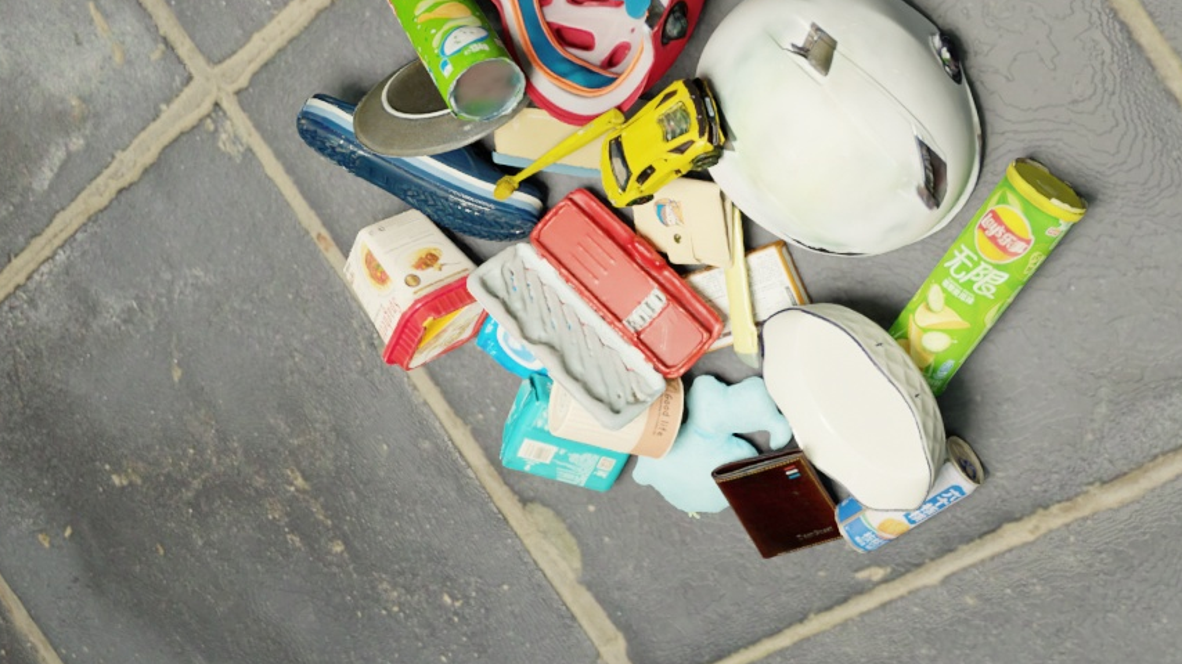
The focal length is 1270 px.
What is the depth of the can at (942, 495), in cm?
115.7
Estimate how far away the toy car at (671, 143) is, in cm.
104.1
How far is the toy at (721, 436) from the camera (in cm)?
122.4
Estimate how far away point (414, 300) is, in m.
1.201
